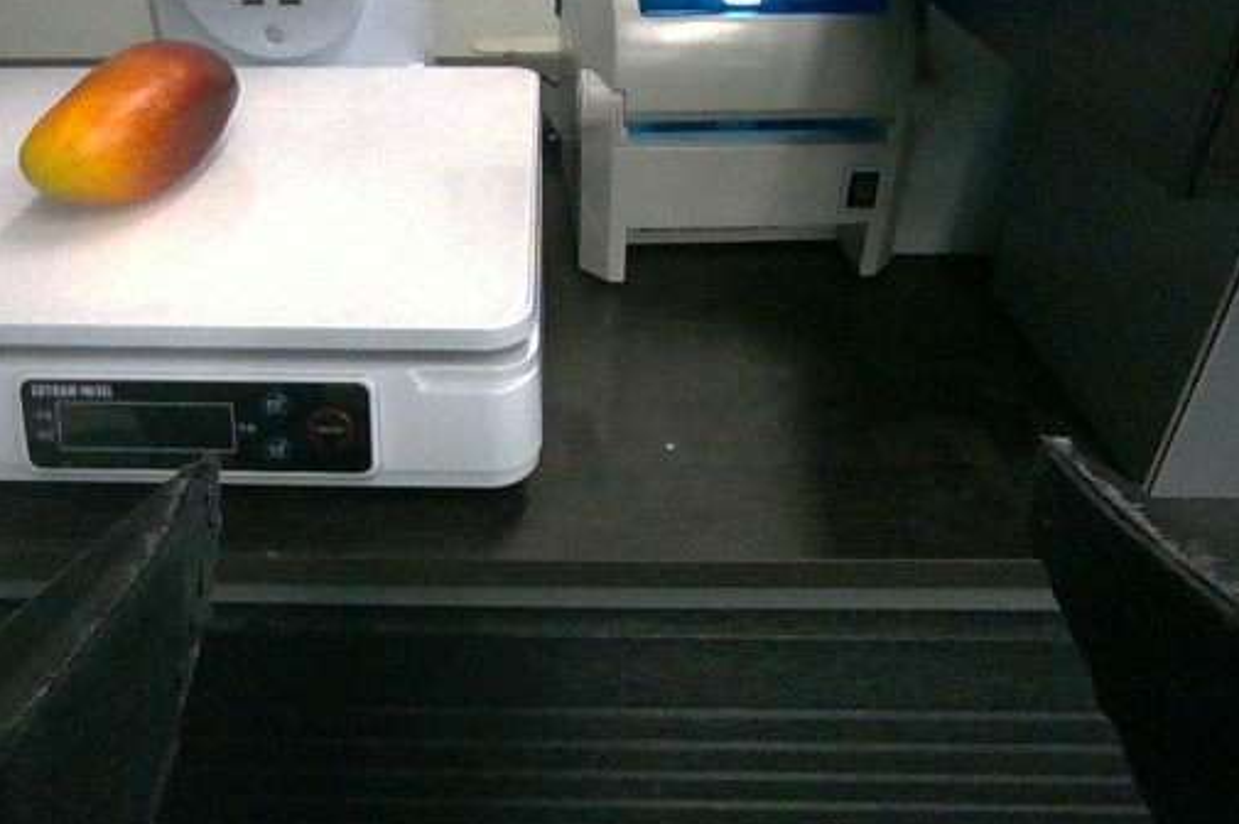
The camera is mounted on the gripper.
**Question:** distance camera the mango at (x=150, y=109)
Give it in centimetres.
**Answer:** 42

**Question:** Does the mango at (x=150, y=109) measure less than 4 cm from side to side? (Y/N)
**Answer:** N

